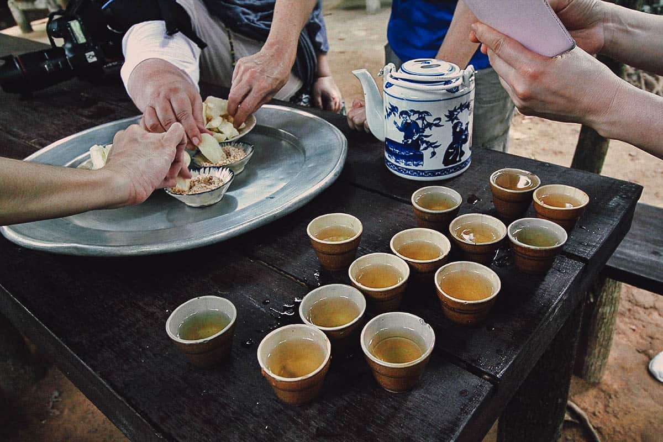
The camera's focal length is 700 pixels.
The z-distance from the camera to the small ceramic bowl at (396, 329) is 65.0 centimeters.
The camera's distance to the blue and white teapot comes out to 84.4 centimeters.
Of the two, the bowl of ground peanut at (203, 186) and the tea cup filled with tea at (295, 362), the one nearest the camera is the tea cup filled with tea.
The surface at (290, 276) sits 76.0 centimeters from the camera.
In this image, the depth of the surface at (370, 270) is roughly 71.2 centimeters.
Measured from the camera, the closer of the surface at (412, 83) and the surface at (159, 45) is the surface at (412, 83).
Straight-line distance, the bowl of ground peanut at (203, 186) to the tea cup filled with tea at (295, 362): 32.8 centimeters.
